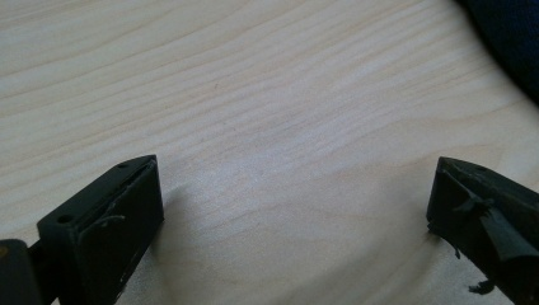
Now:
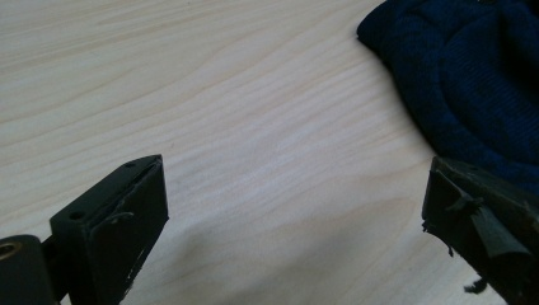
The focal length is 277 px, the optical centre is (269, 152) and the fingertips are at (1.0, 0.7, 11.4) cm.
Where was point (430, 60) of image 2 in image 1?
out of view
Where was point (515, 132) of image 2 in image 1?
out of view
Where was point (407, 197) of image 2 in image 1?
[491, 143]
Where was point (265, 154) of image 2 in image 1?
[319, 94]
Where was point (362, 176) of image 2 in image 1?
[435, 119]
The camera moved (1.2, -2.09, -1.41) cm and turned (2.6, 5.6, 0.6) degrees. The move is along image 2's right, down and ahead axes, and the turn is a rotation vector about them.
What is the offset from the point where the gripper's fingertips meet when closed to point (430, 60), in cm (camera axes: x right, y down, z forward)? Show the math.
Same point in image 1: out of view, so can't triangulate
Depth ≈ 14.5 cm
Right of the camera = (x - centre x) · depth / focal length = (430 - 269) · 14.5 / 277 = 8.4 cm
Down from the camera = (y - centre y) · depth / focal length = (60 - 152) · 14.5 / 277 = -4.8 cm
From the fingertips = (right, down, depth) - fingertips = (8.4, -4.8, 14.5) - (1.0, 0.7, 11.4) = (7.4, -5.5, 3.1) cm
If I closed now, would that point be between the fingertips? no
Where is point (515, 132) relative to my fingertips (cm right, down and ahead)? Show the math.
Same point in image 1: out of view, so can't triangulate
Depth ≈ 13.2 cm
Right of the camera ≈ 11.9 cm
Down from the camera ≈ -1.0 cm
From the fingertips = (right, down, depth) - fingertips = (11.9, -1.0, 13.2) - (1.0, 0.7, 11.4) = (10.9, -1.7, 1.8) cm
If I closed now, would that point be between the fingertips? no
